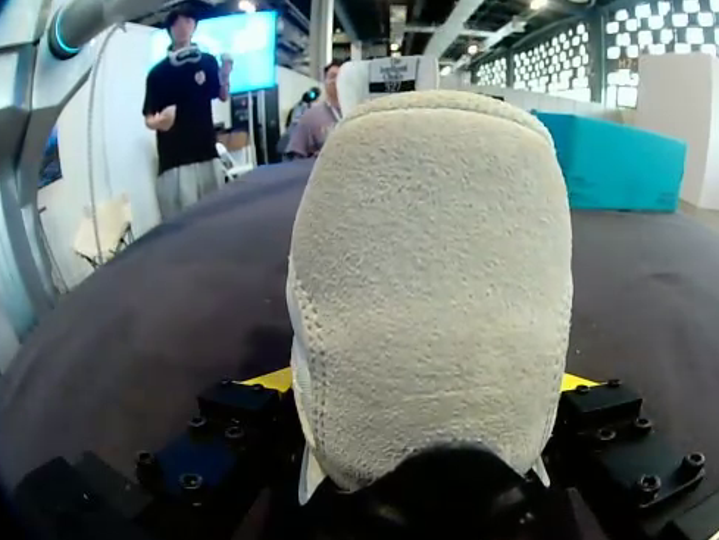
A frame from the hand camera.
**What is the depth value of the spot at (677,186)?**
Roughly 31.5 cm

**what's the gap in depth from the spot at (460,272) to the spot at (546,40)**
Roughly 439.7 cm

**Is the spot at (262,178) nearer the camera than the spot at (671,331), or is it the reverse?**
The spot at (671,331)

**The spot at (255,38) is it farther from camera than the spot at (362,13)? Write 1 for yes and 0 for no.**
0

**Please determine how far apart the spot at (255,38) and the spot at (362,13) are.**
Roughly 503.4 cm

